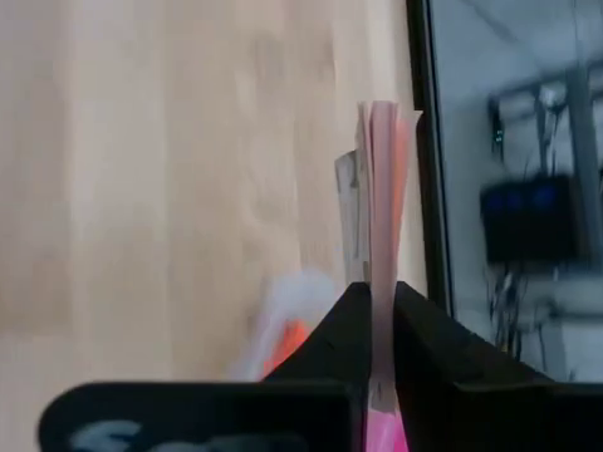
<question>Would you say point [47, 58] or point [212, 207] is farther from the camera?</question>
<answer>point [212, 207]</answer>
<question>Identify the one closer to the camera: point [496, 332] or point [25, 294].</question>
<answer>point [25, 294]</answer>
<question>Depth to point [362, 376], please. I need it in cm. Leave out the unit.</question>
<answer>6.1</answer>
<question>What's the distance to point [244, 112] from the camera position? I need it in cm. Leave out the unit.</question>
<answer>27.1</answer>
